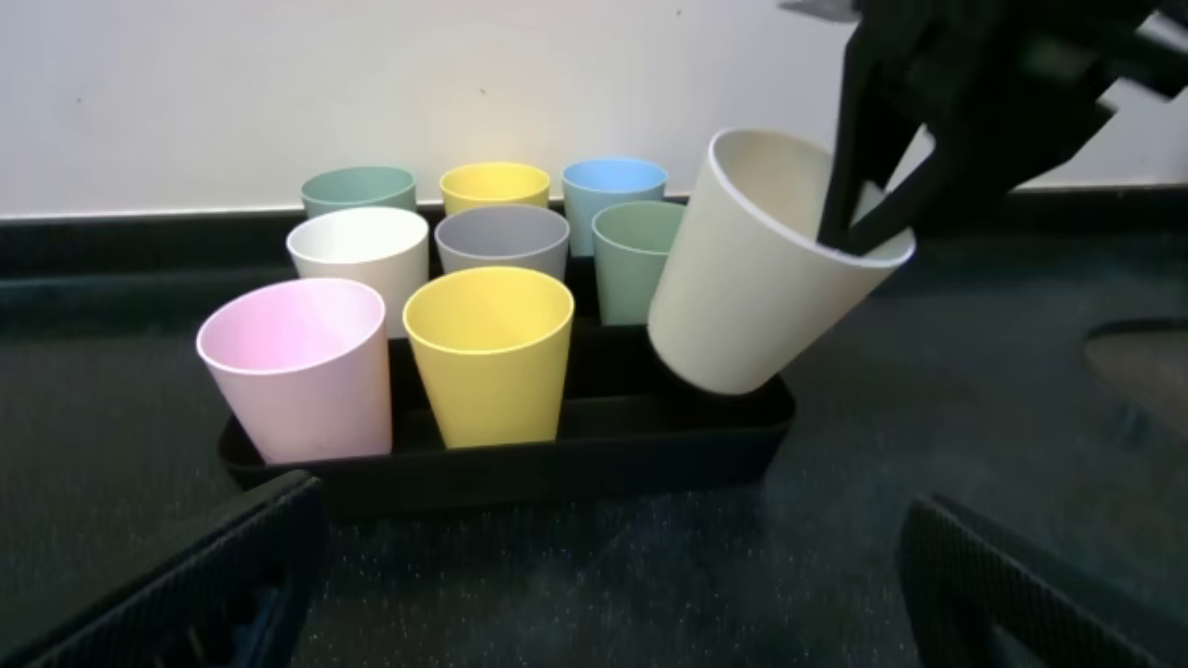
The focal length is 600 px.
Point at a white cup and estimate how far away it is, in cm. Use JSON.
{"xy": [760, 260], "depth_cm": 18.9}
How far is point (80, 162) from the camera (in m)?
0.428
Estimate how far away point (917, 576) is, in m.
0.092
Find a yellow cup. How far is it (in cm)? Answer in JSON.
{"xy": [487, 353], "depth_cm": 23.6}
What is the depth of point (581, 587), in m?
0.250
